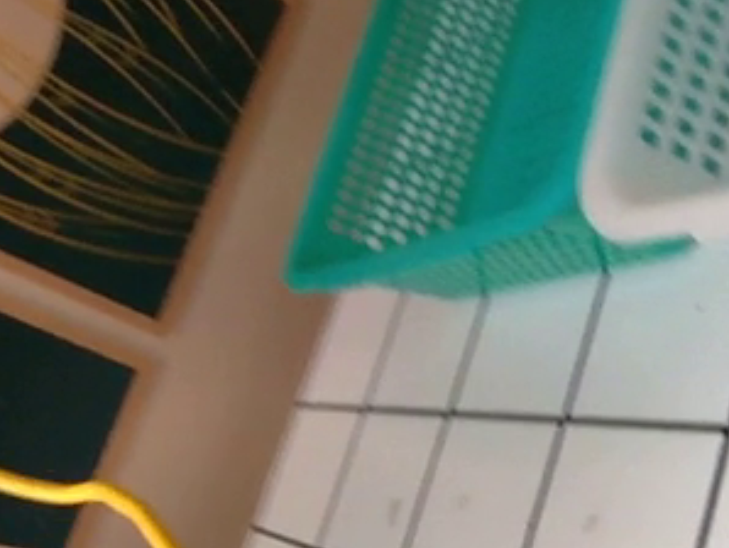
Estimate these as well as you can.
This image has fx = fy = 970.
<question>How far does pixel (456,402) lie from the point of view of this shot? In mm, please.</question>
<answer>575 mm.</answer>
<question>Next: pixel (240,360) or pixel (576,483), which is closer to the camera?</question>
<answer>Pixel (576,483).</answer>
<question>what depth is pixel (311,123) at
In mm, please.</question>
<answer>864 mm.</answer>
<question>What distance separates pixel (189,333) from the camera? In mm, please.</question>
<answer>790 mm.</answer>
